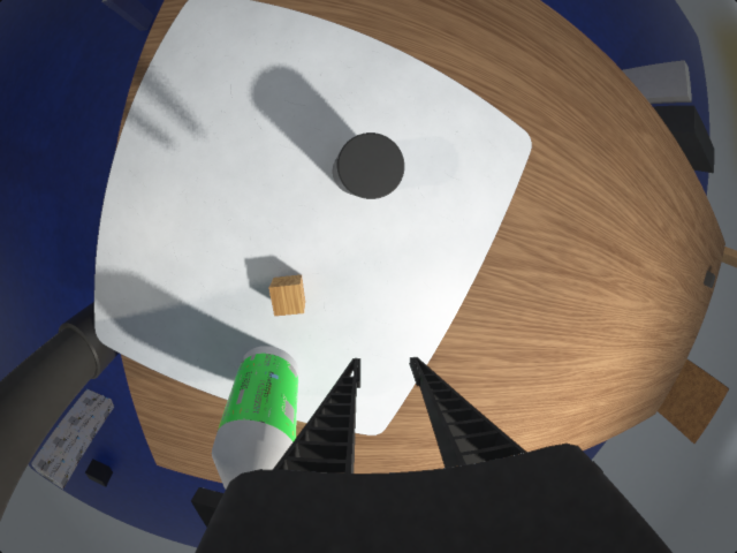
the cylinder approach-axis distance ahead of gripper (cm) = 5.0
planar gripper move to the cube (cm; use signs: + is right and down) = (-8.0, -1.1)
left or right from the jaws to the bottle = left
required vertical end effector shift to the cylinder, wrist frame (cm; count down as positive) = -10.9
forward distance from fingertips along the gripper's pointing direction to the bottle (cm) = 4.7
delta to the spot at pixel 291,368 (gripper frame) (cm; positive means right and down and forward) = (-8.8, 7.4, 13.5)
